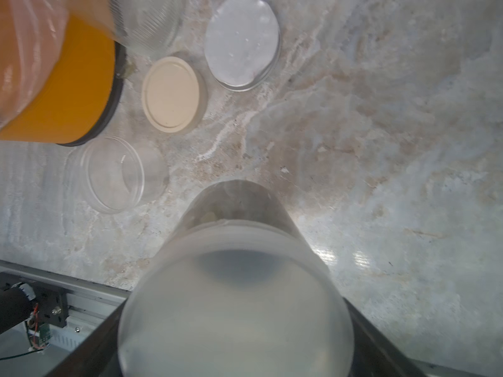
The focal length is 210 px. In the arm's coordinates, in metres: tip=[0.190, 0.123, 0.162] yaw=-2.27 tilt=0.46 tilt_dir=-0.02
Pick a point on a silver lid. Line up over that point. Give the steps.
Silver lid: pixel (242, 30)
Going straight down, the gripper lands at: (283, 221)
Offset right in the image: about -0.047 m
Offset up in the image: about 0.192 m
Image right, in the arm's axes = (cos(yaw), sin(yaw)) = (cos(-2.27), sin(-2.27)) = (-0.644, -0.765)
Image up, in the arm's axes = (-sin(yaw), cos(yaw)) = (0.765, -0.644)
Move = offset right * image right + offset up * image up = -0.047 * (-0.644, -0.765) + 0.192 * (0.765, -0.644) = (0.177, -0.088) m
New position = tip + move = (0.190, 0.123) + (0.177, -0.088) = (0.367, 0.035) m
Length of the move = sqrt(0.177^2 + (-0.088)^2) = 0.198 m
Lined up before the move (within 0.02 m)? 0.198 >= 0.02, so no
